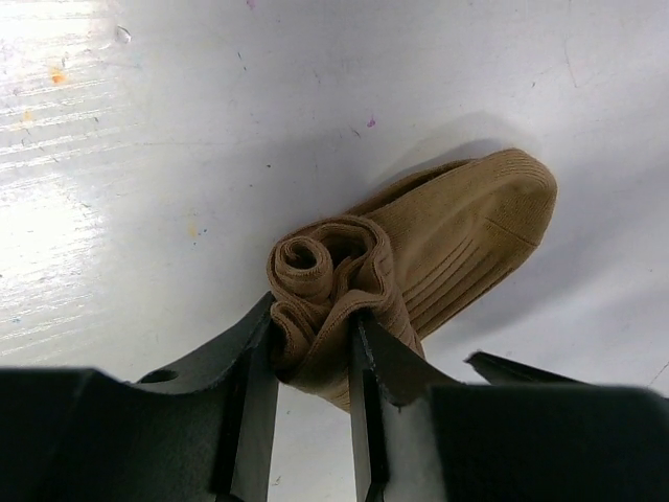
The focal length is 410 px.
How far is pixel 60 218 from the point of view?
0.418ft

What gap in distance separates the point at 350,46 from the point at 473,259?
10.1 cm

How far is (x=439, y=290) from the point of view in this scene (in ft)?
0.59

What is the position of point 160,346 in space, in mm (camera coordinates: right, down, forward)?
(-67, 36, 158)

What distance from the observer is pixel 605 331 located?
10.29 inches

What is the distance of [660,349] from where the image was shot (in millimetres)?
297

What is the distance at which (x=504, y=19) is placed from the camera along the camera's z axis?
0.15 m

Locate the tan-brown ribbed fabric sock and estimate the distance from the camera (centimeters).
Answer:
(455,236), 17.0 centimeters

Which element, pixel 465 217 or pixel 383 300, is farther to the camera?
pixel 465 217

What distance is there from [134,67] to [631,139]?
8.58 inches

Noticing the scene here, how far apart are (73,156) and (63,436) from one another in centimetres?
11.4

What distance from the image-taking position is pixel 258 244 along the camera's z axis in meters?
0.15

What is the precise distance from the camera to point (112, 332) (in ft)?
0.49

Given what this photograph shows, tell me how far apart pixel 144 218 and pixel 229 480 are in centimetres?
9.4

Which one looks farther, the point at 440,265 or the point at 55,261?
the point at 440,265

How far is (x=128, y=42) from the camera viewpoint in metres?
0.11

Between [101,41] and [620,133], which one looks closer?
[101,41]

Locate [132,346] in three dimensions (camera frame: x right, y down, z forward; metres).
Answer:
(-0.076, 0.035, 0.154)
